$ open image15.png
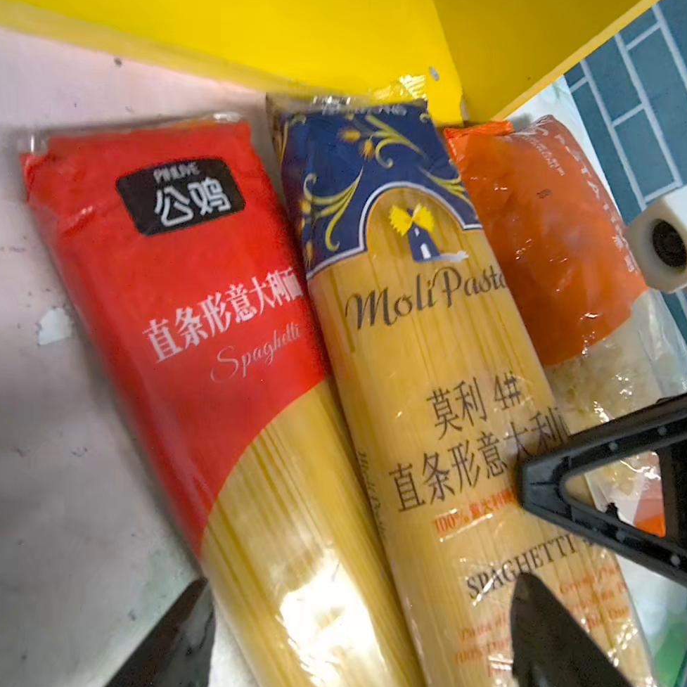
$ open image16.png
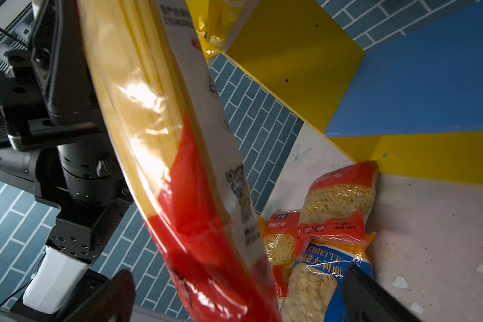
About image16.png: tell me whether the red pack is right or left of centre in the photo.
Right

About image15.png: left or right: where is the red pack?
Left

